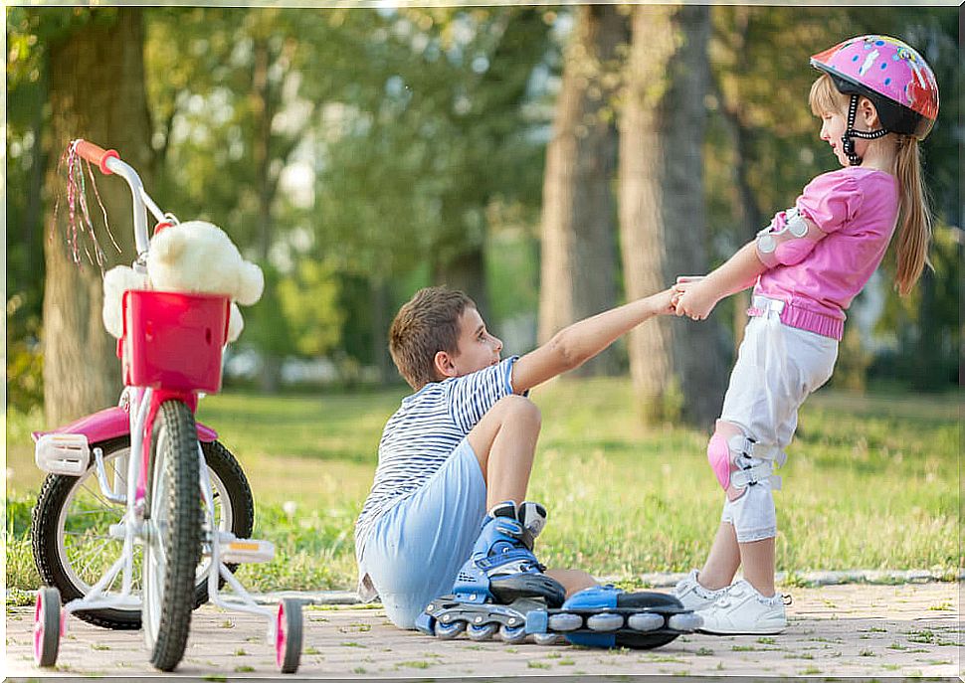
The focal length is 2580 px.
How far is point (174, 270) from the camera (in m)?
5.898
